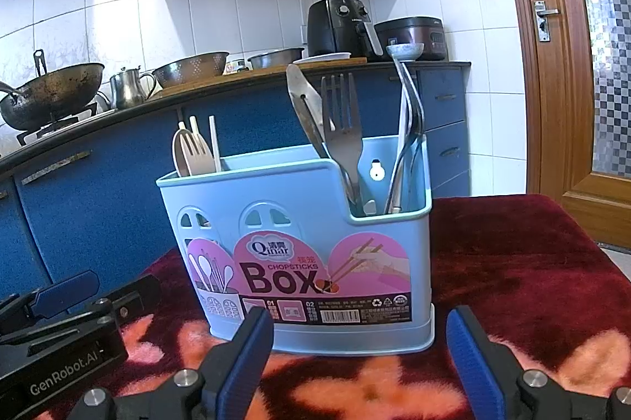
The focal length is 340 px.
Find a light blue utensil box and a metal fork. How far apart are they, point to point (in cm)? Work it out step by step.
Light blue utensil box: at (291, 192), depth ≈ 19.1 cm
Metal fork: at (343, 137), depth ≈ 20.4 cm
Gap across the image ≈ 4.6 cm
Depth gap = 20.4 - 19.1 = 1.3 cm
Straight-line distance = √(gap across the image² + depth gap²) = √(4.6² + 1.3²) = 4.8 cm
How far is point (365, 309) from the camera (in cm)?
21.9
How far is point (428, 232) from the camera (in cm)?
20.3
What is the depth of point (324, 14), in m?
1.079
